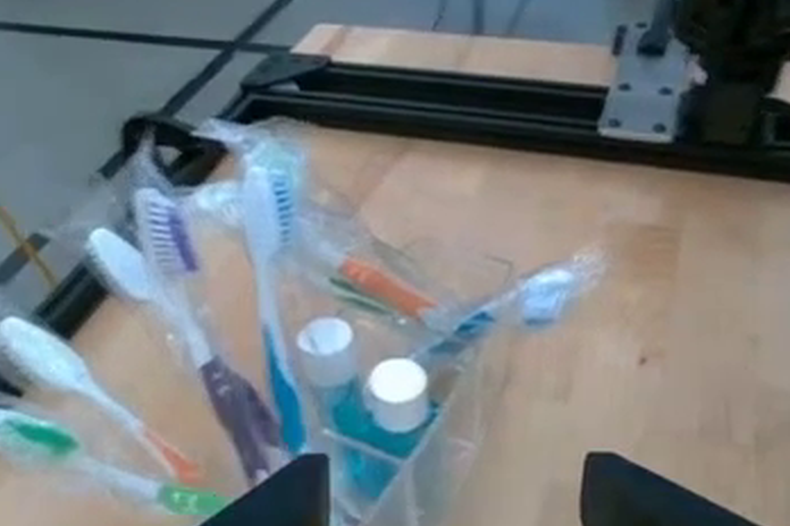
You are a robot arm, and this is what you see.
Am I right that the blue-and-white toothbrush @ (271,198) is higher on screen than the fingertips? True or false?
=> true
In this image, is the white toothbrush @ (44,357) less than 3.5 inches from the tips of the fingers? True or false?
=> false
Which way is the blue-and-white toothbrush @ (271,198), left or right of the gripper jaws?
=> left
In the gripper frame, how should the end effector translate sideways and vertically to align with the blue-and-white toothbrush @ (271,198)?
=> left: 47 millimetres, up: 21 millimetres
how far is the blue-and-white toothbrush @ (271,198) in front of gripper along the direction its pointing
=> 142 millimetres
